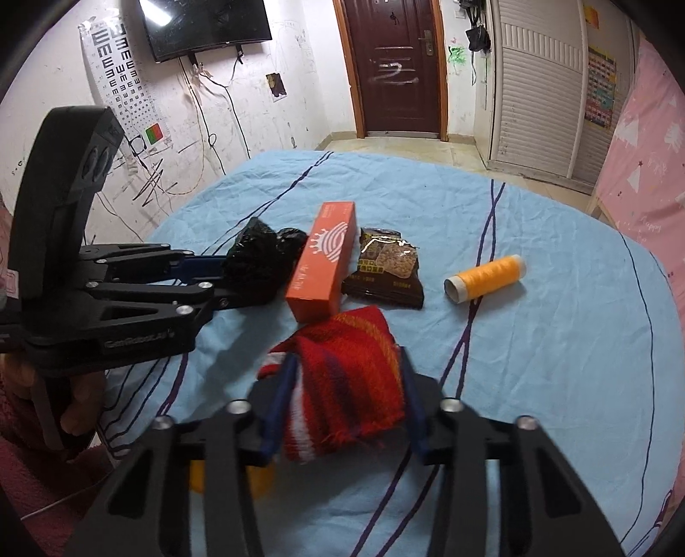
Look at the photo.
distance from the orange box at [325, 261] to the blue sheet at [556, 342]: 5.8 inches
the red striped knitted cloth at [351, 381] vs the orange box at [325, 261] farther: The orange box
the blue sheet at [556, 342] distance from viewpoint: 4.6 inches
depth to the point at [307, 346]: 4.3 inches
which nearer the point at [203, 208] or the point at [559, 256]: The point at [559, 256]
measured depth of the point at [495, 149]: 60.6 inches
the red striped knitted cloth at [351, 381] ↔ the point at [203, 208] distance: 11.0 inches
